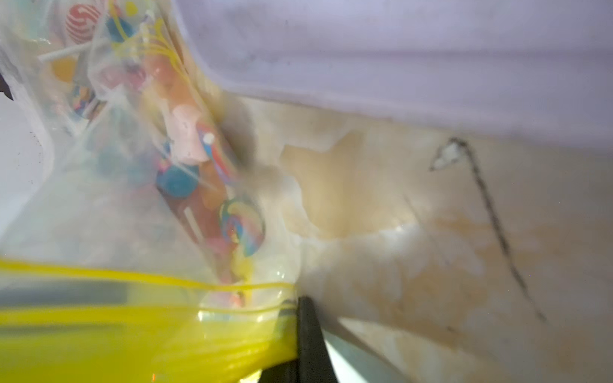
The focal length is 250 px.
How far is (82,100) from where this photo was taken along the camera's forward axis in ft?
0.470

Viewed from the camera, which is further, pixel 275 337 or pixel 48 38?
pixel 48 38

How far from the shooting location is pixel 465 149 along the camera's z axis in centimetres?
4.7

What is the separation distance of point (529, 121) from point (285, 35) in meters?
0.053

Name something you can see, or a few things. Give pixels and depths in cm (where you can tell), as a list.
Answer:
- bag (103,226)
- tray (414,12): 4.5 cm

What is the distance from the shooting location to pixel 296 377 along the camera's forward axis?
67mm

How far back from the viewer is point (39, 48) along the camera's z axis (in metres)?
0.145

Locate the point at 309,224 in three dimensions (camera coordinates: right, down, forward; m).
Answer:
(0.001, 0.011, 0.095)

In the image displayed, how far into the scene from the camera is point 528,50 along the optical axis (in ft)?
0.125

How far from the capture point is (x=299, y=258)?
10.5 cm

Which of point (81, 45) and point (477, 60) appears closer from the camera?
point (477, 60)

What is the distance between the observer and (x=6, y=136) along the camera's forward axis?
0.409 metres

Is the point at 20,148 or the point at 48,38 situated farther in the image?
the point at 20,148

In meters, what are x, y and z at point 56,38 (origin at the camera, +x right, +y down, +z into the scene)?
(-0.152, -0.087, 0.142)

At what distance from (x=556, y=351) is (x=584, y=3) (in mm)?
56

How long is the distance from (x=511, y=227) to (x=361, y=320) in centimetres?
5.4

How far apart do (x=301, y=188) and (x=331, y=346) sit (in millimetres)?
56

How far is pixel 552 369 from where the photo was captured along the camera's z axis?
53 mm
